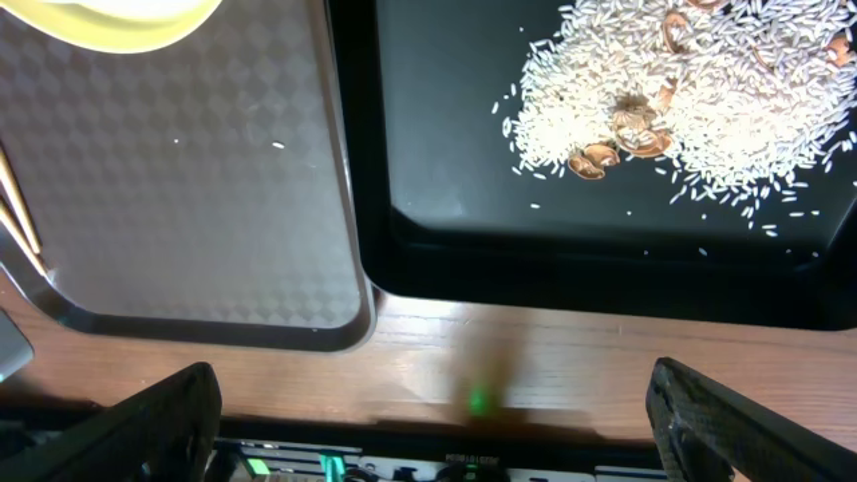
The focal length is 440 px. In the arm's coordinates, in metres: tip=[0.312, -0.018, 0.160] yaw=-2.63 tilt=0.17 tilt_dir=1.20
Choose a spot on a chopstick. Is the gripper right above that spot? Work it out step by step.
Chopstick: at (34, 241)
Going straight down, the gripper lands at: (466, 145)
Offset right in the image ≈ -0.331 m
Offset up in the image ≈ -0.094 m
Image right, in the arm's axes = (cos(yaw), sin(yaw)) = (cos(-2.63), sin(-2.63)) = (-0.872, -0.490)
Image up, in the arm's axes = (-sin(yaw), cos(yaw)) = (0.490, -0.872)
Move = offset right × image right + offset up × image up = -0.331 × (-0.872, -0.490) + (-0.094) × (0.490, -0.872) = (0.243, 0.244) m
Target = tip + move = (0.312, -0.018) + (0.243, 0.244) = (0.555, 0.226) m
Length of the move = √(0.243² + 0.244²) = 0.344 m
Lined up (within 0.02 m)? 0.344 ≥ 0.02, so no
